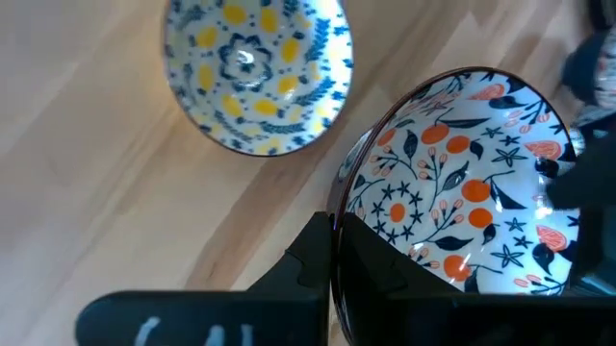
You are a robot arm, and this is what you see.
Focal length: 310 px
[request] I'm trying to figure out if the orange-flowered mini bowl at (463,183) or the surface at (296,89) is closer to the camera. Which?
[reply] the orange-flowered mini bowl at (463,183)
[request] Which object has the greater depth, the surface at (324,44) or the surface at (437,205)?
[reply] the surface at (324,44)
[request] Tell me if the surface at (161,198) is beyond 10 centimetres from the camera. Write 1 for yes and 0 for no.
[reply] 1
[request] So how far away from us is the surface at (218,87) in this picture? Round it. Say it as you would aloud.
[reply] twenty-one centimetres
[request] distance from the surface at (296,89) to the surface at (324,44)? Round it. Say it as you would aloud.
[reply] four centimetres
[request] how far is the surface at (185,224) from the orange-flowered mini bowl at (463,183) in real life
Round it. Say it as you would aloud.
[reply] nineteen centimetres
[request] The surface at (259,90) is how far from the camera? Round it. Say it as you would aloud.
[reply] twenty-three centimetres
